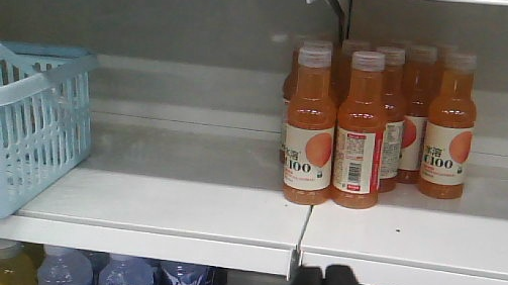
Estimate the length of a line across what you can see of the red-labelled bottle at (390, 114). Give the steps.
True span ≈ 19.6 cm
Endpoints: (390, 46), (392, 188)
Apparent span = √((392 - 390)² + (188 - 46)²) = 142 px
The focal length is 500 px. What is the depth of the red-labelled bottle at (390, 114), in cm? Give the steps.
Depth = focal length × true span / apparent span = 500 × 19.6 / 142 = 69.0 cm
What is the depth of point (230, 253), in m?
0.57
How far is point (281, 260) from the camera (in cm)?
56.1
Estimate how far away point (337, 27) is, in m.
0.80
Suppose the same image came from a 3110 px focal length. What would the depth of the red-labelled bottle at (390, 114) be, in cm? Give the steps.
Depth = focal length × true span / apparent span = 3110 × 19.6 / 142 = 429.3 cm
